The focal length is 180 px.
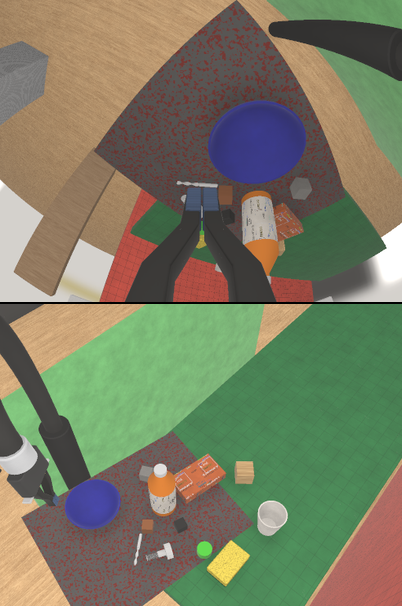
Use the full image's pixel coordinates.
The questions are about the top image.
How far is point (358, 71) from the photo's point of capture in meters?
0.532

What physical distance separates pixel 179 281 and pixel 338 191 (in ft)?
2.175

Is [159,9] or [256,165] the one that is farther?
[159,9]

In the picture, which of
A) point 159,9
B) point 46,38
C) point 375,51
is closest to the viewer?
point 375,51

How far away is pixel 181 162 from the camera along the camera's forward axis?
1.106ft

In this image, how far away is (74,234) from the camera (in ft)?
3.007

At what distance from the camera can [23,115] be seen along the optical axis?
1.306 meters

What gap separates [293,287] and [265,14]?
169.1 centimetres

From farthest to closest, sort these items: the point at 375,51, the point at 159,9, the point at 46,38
the point at 46,38, the point at 159,9, the point at 375,51

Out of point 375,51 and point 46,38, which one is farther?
point 46,38

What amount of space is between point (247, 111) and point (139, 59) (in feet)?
3.194

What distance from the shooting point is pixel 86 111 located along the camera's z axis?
4.030 feet

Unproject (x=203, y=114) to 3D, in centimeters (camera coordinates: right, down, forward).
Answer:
(0.3, -5.5, 27.3)

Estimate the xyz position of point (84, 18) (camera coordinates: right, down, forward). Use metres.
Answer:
(-0.738, -0.851, 0.790)

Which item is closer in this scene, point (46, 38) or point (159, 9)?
point (159, 9)

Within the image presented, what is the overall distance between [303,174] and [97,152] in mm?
427

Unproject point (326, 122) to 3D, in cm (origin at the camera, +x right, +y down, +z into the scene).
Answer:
(88.9, -19.5, 108.2)

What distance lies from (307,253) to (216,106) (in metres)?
0.703

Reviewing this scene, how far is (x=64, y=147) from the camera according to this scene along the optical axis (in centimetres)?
149.9

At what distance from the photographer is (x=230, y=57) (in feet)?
0.713

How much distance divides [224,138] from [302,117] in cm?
12.9

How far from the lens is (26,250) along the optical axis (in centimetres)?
62.5

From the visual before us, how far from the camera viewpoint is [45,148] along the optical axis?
156.0cm
